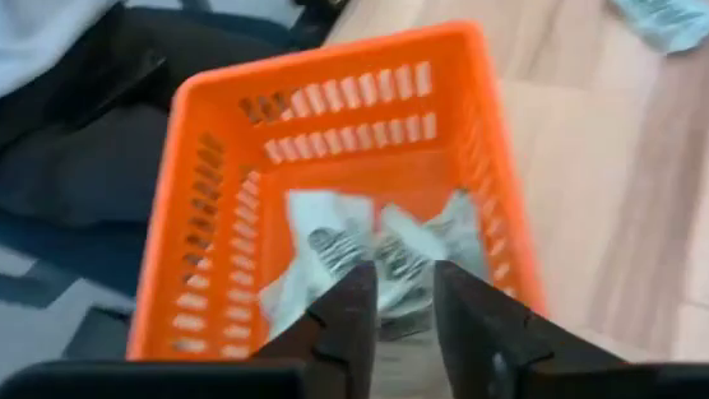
From where this photo was taken, how far away is the spot at pixel (120, 190) (millimetres)? Reply in plain English.
462 mm, roughly.

What's the distance between the spot at pixel (120, 190) and the spot at pixel (213, 64) (millimetres)? Reply in plain English.
186 mm

If you measured from the camera, would the spot at pixel (213, 64) or the spot at pixel (466, 107) be closer? Reply in plain English.
Going with the spot at pixel (466, 107).

Give the depth of the spot at pixel (421, 87) relative to the camera. Give it in millimetres. Reply in plain English.
Around 153 mm.

Is the spot at pixel (347, 63) set back farther from the camera than the spot at pixel (80, 184)? (yes/no)
No

